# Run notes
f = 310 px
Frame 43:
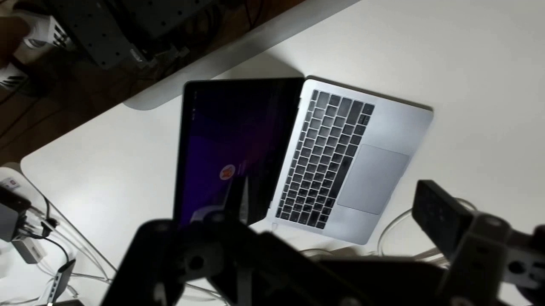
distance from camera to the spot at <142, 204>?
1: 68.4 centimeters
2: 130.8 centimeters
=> 1
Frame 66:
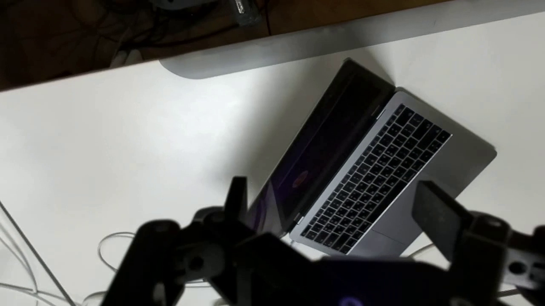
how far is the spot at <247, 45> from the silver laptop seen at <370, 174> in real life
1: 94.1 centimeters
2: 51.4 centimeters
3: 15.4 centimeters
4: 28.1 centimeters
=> 4
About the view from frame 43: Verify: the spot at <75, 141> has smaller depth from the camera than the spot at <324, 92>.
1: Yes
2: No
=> 2
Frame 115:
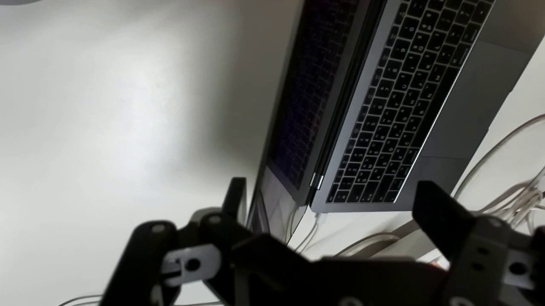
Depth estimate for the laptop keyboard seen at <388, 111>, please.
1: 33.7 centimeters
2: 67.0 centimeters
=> 1
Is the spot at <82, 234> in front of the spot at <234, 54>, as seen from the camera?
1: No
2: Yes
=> 1
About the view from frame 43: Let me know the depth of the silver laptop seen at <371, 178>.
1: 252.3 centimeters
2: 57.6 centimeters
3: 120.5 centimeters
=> 2
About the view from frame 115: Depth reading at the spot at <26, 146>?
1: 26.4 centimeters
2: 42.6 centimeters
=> 1
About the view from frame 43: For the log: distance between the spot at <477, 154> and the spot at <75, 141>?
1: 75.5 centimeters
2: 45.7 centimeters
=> 1
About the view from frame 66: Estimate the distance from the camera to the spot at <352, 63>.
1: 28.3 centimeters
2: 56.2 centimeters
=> 1
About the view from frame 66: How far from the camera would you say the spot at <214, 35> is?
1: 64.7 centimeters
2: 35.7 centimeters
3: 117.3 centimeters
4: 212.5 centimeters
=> 3
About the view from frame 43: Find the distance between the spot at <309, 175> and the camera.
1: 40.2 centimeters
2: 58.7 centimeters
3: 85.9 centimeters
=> 2
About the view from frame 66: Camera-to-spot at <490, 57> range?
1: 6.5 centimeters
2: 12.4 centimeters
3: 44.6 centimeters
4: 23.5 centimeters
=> 3
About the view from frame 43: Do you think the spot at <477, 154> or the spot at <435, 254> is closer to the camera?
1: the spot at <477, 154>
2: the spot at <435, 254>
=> 1
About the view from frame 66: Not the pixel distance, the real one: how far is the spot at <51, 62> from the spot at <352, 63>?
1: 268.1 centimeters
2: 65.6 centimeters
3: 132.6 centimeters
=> 3
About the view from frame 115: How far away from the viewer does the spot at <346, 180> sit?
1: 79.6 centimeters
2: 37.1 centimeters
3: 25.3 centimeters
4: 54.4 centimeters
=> 2
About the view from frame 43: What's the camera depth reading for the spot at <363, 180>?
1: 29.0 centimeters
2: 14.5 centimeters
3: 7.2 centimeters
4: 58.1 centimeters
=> 4
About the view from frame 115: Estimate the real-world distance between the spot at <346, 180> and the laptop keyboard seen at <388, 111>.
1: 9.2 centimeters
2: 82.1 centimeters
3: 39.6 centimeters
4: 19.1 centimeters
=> 1
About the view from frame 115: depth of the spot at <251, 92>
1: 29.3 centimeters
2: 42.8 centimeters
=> 1
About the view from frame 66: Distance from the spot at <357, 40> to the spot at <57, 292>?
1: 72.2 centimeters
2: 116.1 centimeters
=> 1
